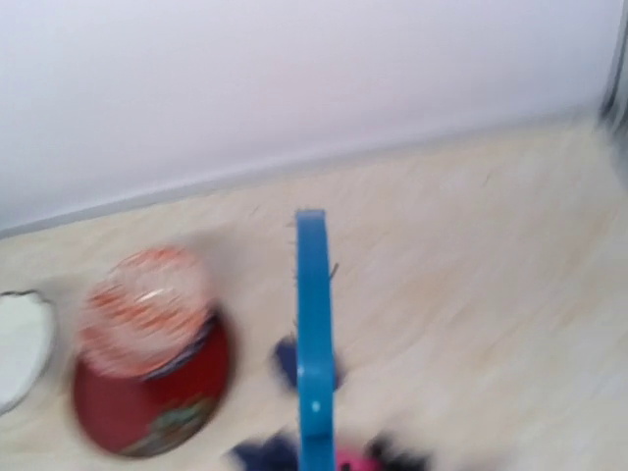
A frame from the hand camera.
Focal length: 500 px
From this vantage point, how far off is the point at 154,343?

42.0 centimetres.

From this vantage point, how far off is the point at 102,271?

51.1 centimetres.

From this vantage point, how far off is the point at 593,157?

47.1 centimetres.

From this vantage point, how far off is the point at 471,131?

53.4 centimetres.

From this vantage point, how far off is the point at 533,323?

37.9 centimetres.

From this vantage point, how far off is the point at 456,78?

50.0 centimetres.

